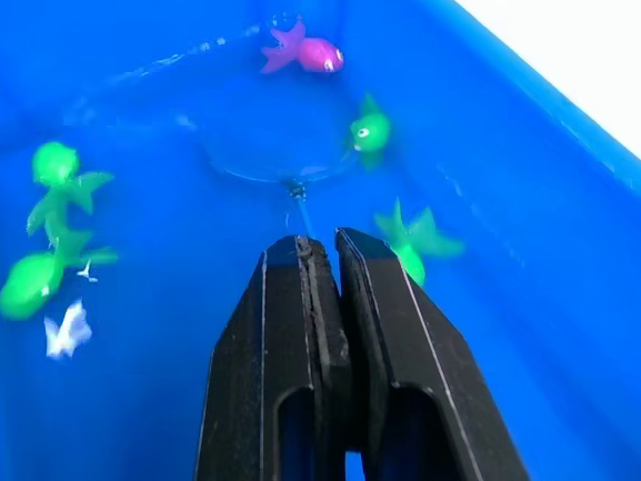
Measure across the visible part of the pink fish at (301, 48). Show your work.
Physical size ≈ 2.0 cm
Edges: (301, 21), (302, 67)
Size in the image = sqrt((302 - 301)^2 + (67 - 21)^2) = 46 px
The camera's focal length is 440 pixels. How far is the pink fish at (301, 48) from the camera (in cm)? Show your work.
Depth = focal length * physical size / size in the image = 440 * 2.0 / 46 = 19.1 cm
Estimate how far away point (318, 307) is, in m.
0.067
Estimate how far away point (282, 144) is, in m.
0.183
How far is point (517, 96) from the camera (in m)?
0.121
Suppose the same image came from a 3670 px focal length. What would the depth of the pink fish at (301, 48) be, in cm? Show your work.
Depth = focal length * physical size / size in the image = 3670 * 2.0 / 46 = 159.6 cm
